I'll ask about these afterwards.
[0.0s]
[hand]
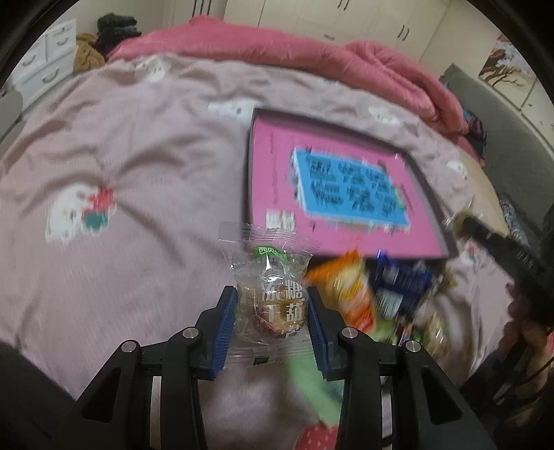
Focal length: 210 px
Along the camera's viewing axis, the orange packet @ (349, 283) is 0.15 m out.
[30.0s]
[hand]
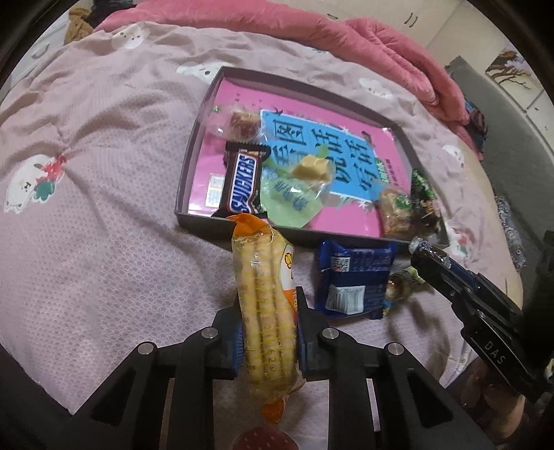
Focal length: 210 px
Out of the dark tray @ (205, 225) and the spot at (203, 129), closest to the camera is the dark tray @ (205, 225).
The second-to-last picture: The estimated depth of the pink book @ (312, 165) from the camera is 0.27 m.
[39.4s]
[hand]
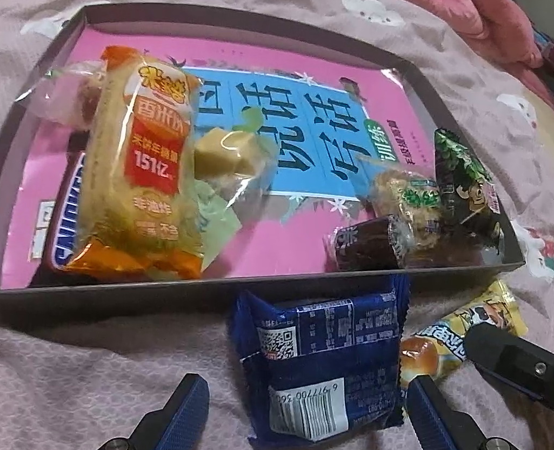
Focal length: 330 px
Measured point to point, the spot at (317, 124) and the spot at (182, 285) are 0.16 m apart.
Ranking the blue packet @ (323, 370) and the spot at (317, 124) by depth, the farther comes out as the spot at (317, 124).
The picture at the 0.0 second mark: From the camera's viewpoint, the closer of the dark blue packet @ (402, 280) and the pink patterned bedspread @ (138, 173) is the dark blue packet.
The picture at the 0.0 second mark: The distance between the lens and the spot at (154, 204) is 0.18 m.
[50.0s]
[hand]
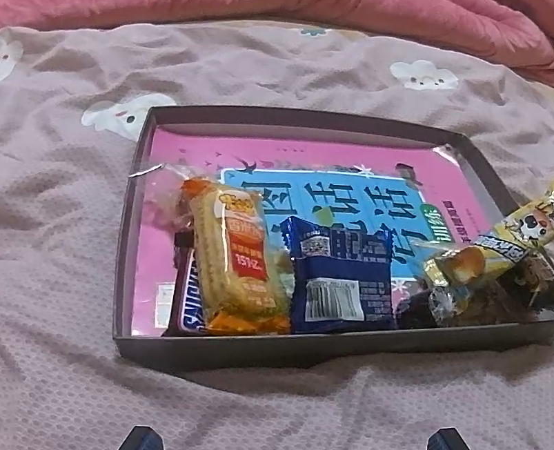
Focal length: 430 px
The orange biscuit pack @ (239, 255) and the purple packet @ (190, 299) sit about 0.04 m from each other.
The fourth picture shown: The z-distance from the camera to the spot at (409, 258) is 0.30 m.
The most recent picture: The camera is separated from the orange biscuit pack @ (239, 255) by 0.22 m.
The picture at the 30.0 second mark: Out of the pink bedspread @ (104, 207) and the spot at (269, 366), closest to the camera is the spot at (269, 366).
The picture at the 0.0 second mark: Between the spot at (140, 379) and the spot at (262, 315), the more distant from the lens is the spot at (262, 315).
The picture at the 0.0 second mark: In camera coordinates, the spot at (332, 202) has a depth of 0.25 m.
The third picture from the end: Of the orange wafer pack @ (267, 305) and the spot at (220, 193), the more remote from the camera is the spot at (220, 193).
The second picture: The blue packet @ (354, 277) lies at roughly 0.15 m from the camera.
